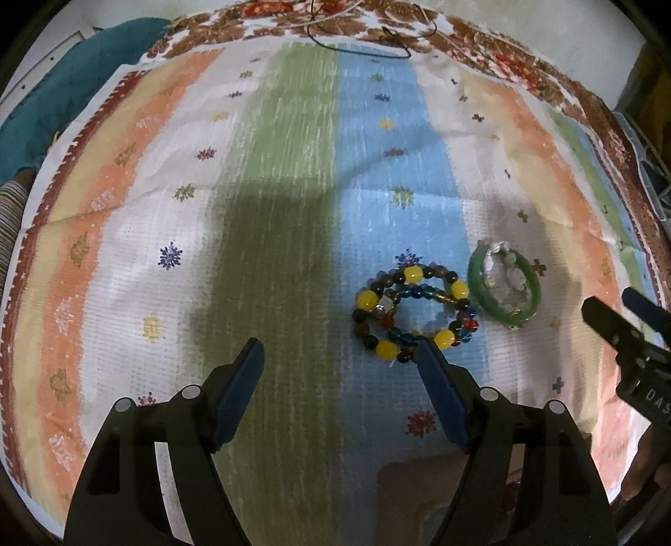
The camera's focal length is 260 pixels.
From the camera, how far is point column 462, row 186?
22 centimetres
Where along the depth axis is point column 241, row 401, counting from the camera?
8 centimetres
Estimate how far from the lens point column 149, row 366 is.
13 centimetres
